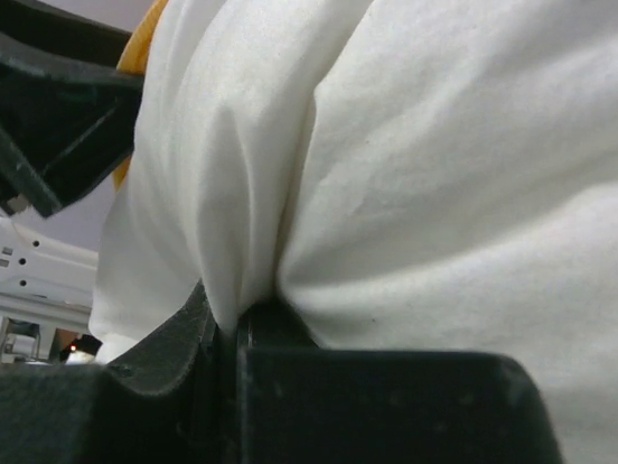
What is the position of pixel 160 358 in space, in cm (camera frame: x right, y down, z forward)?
(-2.5, 2.1, 7.8)

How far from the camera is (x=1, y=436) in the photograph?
0.094 ft

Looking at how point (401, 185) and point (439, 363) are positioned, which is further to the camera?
point (401, 185)

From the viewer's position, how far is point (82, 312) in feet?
1.440

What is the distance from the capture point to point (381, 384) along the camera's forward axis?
3.3cm

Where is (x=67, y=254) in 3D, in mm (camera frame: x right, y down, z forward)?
(-215, 20, 412)

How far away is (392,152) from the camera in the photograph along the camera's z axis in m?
0.097

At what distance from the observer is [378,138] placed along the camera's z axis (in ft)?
0.321

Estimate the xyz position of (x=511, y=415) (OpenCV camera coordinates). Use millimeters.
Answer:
(13, 12, 33)

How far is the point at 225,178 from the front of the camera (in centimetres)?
10.6

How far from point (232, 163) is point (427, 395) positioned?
0.082 m

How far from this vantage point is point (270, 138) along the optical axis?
104 mm

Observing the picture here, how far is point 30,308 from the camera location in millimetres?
415

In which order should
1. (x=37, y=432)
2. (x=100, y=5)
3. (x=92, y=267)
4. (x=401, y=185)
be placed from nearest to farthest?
(x=37, y=432), (x=401, y=185), (x=92, y=267), (x=100, y=5)

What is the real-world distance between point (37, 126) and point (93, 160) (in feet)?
0.090

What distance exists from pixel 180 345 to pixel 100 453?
0.174ft

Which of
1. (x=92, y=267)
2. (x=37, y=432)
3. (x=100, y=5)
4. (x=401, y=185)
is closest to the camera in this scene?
(x=37, y=432)

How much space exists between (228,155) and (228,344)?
0.137 ft

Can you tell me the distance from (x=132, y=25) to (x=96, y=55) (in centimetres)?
41.5

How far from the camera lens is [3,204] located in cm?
19.2

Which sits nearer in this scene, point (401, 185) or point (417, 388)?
point (417, 388)

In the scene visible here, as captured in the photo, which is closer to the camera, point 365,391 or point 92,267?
point 365,391
